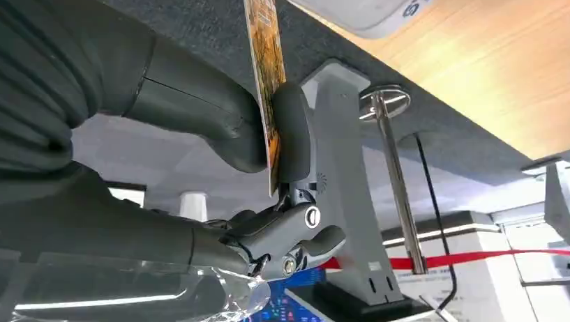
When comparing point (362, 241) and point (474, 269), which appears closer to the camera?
point (362, 241)

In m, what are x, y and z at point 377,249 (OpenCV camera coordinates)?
(0.354, 0.338, 1.152)

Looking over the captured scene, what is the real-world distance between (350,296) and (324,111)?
0.774 m

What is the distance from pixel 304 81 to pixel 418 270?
0.991 meters

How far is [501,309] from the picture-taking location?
165.23 inches

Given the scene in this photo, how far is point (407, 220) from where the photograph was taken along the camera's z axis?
4.607 ft

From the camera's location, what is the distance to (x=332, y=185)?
1.221 m

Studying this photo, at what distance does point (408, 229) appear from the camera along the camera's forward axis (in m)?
1.390

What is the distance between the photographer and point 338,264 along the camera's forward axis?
109.8cm

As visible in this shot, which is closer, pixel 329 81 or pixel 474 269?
pixel 329 81

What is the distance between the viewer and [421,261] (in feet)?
4.361

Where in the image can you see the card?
[265, 64]

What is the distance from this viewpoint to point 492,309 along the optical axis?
14.015ft

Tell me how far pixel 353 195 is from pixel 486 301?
14.864 ft

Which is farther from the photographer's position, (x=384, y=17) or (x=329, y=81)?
(x=329, y=81)

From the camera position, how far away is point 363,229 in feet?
3.815

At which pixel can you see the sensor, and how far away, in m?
(366, 8), 0.159 m

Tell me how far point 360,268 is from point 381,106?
0.938m

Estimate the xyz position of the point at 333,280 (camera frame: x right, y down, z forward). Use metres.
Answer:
(0.178, 0.437, 1.098)
